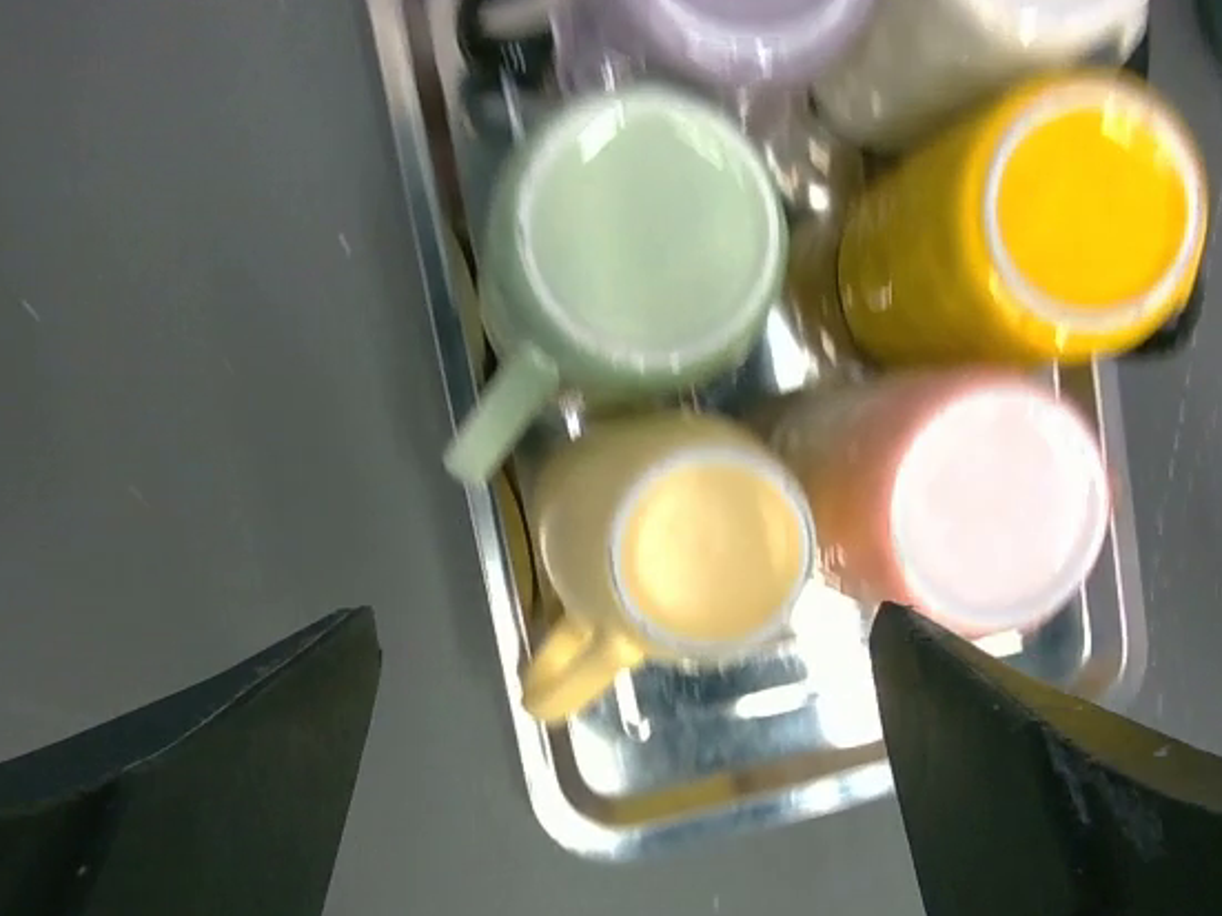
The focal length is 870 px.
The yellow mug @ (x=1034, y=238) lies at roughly 24.9 centimeters from the camera.
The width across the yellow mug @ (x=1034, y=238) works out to 7.9 centimeters.
